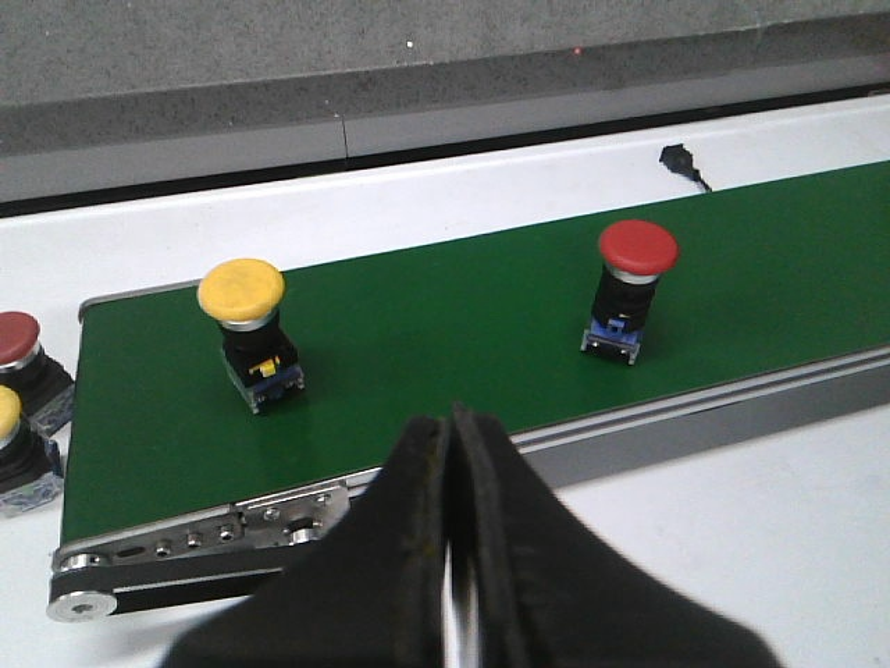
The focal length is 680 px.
Prompt: is the red button at pixel 637,247 thinner than 70 mm across
(Y/N)
Response: Y

Prompt: Tell me the width of the yellow button at pixel 242,288 in the real world.
Response: 37 mm, roughly.

